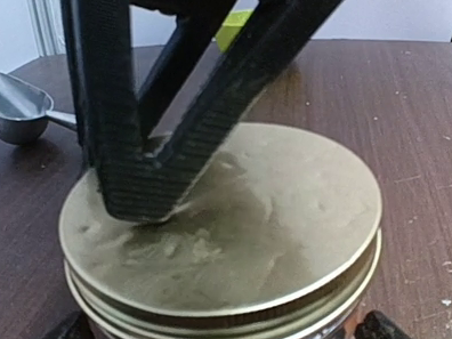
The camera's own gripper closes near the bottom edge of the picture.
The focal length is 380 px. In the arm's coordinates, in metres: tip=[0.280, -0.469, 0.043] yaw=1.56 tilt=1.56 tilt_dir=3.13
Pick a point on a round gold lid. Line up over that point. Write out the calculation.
Round gold lid: pixel (281, 216)
Spot straight below the gripper: (224, 335)
Offset right in the image ≈ 0.017 m
Offset up in the image ≈ 0.003 m
Image right, in the arm's axes = (cos(yaw), sin(yaw)) = (cos(1.56), sin(1.56)) = (0.011, 1.000)
Image up, in the arm's axes = (-sin(yaw), cos(yaw)) = (-1.000, 0.011)
Move = offset right × image right + offset up × image up = 0.017 × (0.011, 1.000) + 0.003 × (-1.000, 0.011) = (-0.003, 0.017) m
Target = tip + move = (0.280, -0.469) + (-0.003, 0.017) = (0.277, -0.452) m
Distance to move = √((-0.003)² + 0.017²) = 0.017 m
Lined up to begin with (within 0.02 m)? 0.017 < 0.02, so yes
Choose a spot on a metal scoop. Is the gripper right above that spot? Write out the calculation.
Metal scoop: pixel (11, 107)
Spot straight below the gripper: (224, 335)
Offset right in the image ≈ -0.188 m
Offset up in the image ≈ 0.224 m
Image right, in the arm's axes = (cos(yaw), sin(yaw)) = (cos(1.56), sin(1.56)) = (0.011, 1.000)
Image up, in the arm's axes = (-sin(yaw), cos(yaw)) = (-1.000, 0.011)
Move = offset right × image right + offset up × image up = -0.188 × (0.011, 1.000) + 0.224 × (-1.000, 0.011) = (-0.226, -0.186) m
Target = tip + move = (0.280, -0.469) + (-0.226, -0.186) = (0.054, -0.655) m
Distance to move = √((-0.226)² + (-0.186)²) = 0.293 m
Lined up (within 0.02 m)? 0.293 ≥ 0.02, so no
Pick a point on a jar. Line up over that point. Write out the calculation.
Jar: pixel (229, 299)
Spot straight below the gripper: (224, 335)
Offset right in the image ≈ 0.005 m
Offset up in the image ≈ -0.018 m (as if seen from straight overhead; perspective puts the point's pixel above the landing spot)
Image right, in the arm's axes = (cos(yaw), sin(yaw)) = (cos(1.56), sin(1.56)) = (0.011, 1.000)
Image up, in the arm's axes = (-sin(yaw), cos(yaw)) = (-1.000, 0.011)
Move = offset right × image right + offset up × image up = 0.005 × (0.011, 1.000) + (-0.018) × (-1.000, 0.011) = (0.018, 0.005) m
Target = tip + move = (0.280, -0.469) + (0.018, 0.005) = (0.298, -0.464) m
Distance to move = √(0.018² + 0.005²) = 0.019 m
Lined up to begin with (within 0.02 m)? 0.019 < 0.02, so yes
